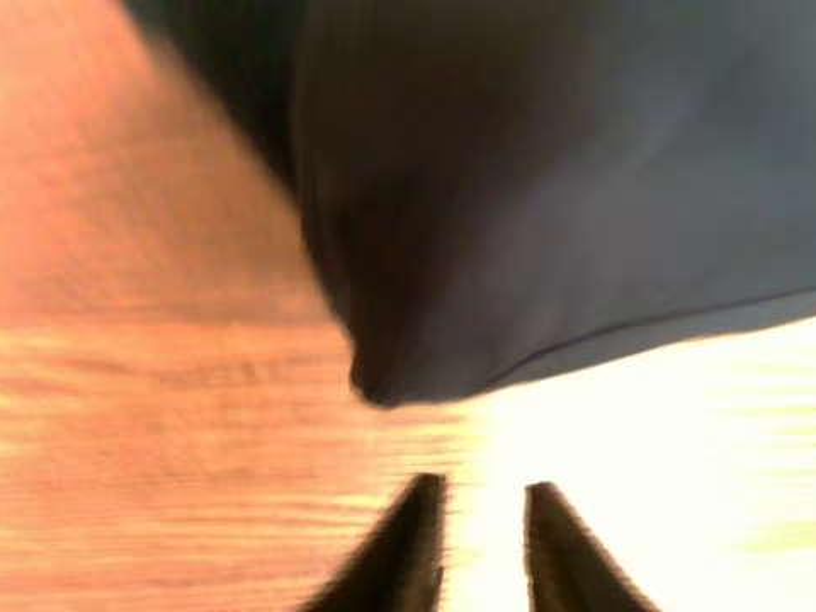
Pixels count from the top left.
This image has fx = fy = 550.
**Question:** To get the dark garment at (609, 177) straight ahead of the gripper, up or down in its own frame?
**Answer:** up

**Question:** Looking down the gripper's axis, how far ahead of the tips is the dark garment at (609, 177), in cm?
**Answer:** roughly 4.2 centimetres

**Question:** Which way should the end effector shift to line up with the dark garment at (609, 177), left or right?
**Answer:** right

